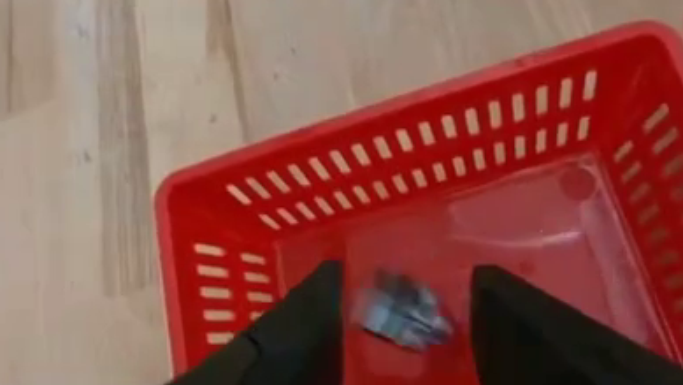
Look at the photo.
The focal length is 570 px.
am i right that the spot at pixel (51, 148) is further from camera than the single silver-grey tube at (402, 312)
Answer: yes
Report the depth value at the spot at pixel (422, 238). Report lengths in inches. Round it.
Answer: 8in
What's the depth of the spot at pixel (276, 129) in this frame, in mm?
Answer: 232mm
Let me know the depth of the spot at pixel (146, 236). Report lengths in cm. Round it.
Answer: 24cm
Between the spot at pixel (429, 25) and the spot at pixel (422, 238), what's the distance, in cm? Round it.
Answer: 9cm
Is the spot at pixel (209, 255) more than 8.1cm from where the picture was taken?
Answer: yes
